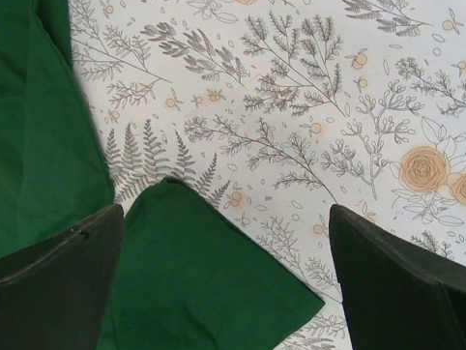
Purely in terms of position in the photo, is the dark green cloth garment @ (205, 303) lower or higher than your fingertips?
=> lower
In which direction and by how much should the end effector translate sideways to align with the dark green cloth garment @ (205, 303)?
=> 20 mm to the left
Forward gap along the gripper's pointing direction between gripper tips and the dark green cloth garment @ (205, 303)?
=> 48 mm
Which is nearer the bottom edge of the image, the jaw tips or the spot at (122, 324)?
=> the spot at (122, 324)
